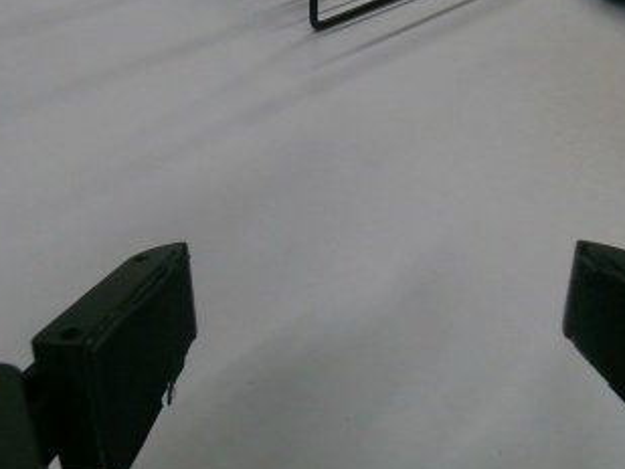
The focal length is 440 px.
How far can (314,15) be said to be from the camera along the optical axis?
0.753 ft

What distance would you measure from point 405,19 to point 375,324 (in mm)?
186

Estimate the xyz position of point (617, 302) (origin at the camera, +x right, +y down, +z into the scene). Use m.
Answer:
(0.054, 0.012, 0.075)

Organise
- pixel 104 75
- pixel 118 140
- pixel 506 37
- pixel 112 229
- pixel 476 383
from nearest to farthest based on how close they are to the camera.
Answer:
pixel 476 383 < pixel 112 229 < pixel 118 140 < pixel 104 75 < pixel 506 37

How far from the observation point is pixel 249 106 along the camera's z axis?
201mm

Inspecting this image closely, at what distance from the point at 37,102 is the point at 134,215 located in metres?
0.085

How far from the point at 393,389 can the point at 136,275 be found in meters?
0.084

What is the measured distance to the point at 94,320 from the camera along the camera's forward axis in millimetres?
65

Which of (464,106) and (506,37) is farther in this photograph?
(506,37)

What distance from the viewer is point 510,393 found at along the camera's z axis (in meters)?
0.128

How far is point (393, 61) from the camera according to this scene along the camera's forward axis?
22.2cm

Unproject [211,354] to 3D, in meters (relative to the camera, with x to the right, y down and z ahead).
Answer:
(-0.031, 0.037, 0.135)

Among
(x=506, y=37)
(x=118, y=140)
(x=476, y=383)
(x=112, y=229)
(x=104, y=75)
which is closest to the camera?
(x=476, y=383)

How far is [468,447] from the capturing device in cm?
12.0

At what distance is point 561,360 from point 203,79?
0.189 meters

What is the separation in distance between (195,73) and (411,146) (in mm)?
110

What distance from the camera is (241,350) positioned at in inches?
5.35

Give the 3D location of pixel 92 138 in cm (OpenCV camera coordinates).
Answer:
(-9.2, -4.0, 18.8)

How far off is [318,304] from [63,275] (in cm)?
8.6

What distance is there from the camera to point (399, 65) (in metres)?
0.220

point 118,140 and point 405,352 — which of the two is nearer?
point 405,352

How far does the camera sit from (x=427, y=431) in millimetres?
122

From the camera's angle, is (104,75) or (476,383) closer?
(476,383)
